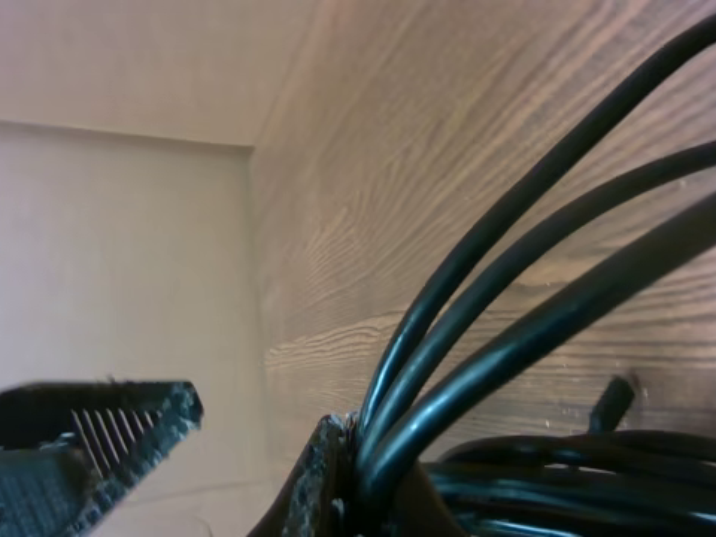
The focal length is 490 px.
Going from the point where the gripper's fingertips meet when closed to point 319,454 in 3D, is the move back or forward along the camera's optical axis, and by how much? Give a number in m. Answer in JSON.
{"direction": "back", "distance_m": 0.020}

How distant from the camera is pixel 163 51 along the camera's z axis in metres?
0.630

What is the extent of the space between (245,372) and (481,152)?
0.700m

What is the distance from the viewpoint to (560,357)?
24.5 cm

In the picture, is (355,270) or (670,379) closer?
(670,379)

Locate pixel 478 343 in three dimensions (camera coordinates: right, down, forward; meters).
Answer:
(0.076, 0.048, 0.305)

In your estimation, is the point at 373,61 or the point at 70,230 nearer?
the point at 373,61

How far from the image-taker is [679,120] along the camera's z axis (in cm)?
18.4

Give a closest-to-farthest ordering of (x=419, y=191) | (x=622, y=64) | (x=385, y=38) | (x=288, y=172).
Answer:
(x=622, y=64) < (x=419, y=191) < (x=385, y=38) < (x=288, y=172)

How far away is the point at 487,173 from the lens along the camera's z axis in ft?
0.963

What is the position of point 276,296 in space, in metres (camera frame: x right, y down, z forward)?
(-0.131, 0.044, 0.789)

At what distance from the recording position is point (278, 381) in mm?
797

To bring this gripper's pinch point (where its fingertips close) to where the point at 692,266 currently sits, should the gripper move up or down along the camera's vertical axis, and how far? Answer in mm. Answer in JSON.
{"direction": "up", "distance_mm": 35}

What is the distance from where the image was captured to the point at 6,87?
68.3 centimetres

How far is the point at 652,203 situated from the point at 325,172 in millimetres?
405

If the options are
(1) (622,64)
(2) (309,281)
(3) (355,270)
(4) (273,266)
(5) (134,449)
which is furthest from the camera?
(4) (273,266)

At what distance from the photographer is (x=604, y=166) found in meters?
0.216

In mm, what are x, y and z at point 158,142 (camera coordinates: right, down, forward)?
(-375, -239, 923)

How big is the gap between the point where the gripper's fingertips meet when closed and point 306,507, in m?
0.035

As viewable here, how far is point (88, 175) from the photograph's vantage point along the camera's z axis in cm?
86.9

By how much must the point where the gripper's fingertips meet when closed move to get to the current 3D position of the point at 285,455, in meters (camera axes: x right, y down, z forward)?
(-0.117, 0.262, 0.675)

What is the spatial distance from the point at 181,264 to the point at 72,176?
239 millimetres

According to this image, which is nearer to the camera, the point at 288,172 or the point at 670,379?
the point at 670,379

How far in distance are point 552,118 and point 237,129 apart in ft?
2.256

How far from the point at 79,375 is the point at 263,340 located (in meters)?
0.298

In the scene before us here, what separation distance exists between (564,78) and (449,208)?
116 millimetres

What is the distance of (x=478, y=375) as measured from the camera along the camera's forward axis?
6.4cm
